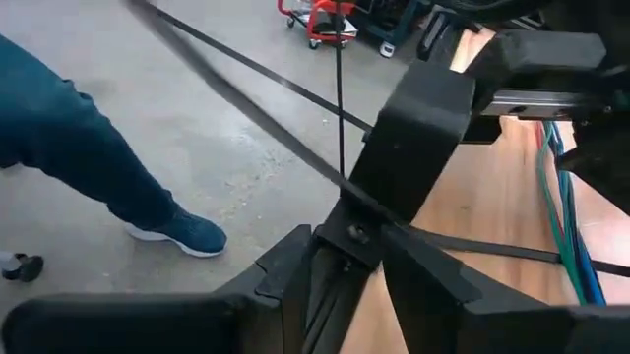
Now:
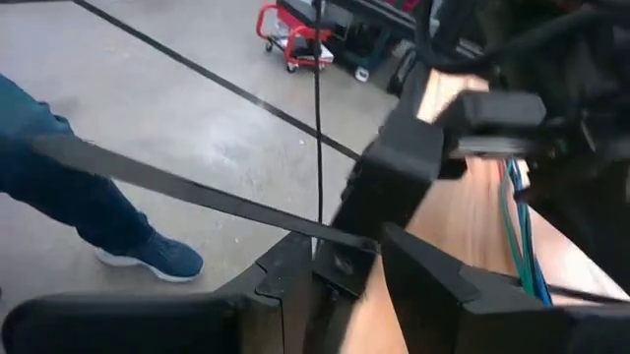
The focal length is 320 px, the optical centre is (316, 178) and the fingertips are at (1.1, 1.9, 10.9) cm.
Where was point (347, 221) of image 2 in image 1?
[363, 179]
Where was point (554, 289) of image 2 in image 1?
[603, 266]
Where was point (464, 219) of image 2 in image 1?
[496, 192]
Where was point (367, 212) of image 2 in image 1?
[384, 173]
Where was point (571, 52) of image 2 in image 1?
out of view
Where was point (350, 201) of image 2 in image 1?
[366, 157]
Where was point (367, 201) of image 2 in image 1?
[384, 157]
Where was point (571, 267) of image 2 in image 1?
[623, 242]
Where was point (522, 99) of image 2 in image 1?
[575, 39]
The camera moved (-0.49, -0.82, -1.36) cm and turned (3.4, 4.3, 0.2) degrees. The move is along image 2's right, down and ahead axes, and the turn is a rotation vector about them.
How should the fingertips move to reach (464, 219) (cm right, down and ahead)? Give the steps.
In image 1: (496, 192)
Lens distortion: small
Corrected for the turn = (496, 192) rotated by (-3.4, -4.3, -0.2) degrees = (466, 210)
Disparity in y = 210 - 219 = -9 px, too small to triangulate
Depth ~ 19.1 cm
Right of the camera = (x - centre x) * depth / focal length = (464 - 316) * 19.1 / 320 = 8.8 cm
Down from the camera = (y - centre y) * depth / focal length = (219 - 178) * 19.1 / 320 = 2.4 cm
From the fingertips = (right, down, depth) - fingertips = (8.8, 2.4, 19.1) - (1.1, 1.9, 10.9) = (7.7, 0.5, 8.2) cm
Between the fingers? no
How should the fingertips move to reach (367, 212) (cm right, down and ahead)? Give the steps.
In image 1: (384, 173)
Lens distortion: small
Corrected for the turn = (384, 173) rotated by (-3.4, -4.3, -0.2) degrees = (359, 192)
Disparity in y = 192 - 212 = -20 px
Pixels from centre = 192 - 178 = 14 px
Depth = (focal length * move down - pixels from centre * move ahead) / disparity = (320 * (-0.82) - 14 * (-1.36)) / (-20) = (-262.4 - (-19.04)) / (-20) = -243.36 / (-20) = 12.2 cm
Right of the camera = (x - centre x) * depth / focal length = (367 - 316) * 12.2 / 320 = 1.9 cm
Down from the camera = (y - centre y) * depth / focal length = (212 - 178) * 12.2 / 320 = 1.3 cm
From the fingertips = (right, down, depth) - fingertips = (1.9, 1.3, 12.2) - (1.1, 1.9, 10.9) = (0.8, -0.6, 1.3) cm
Between the fingers? maybe
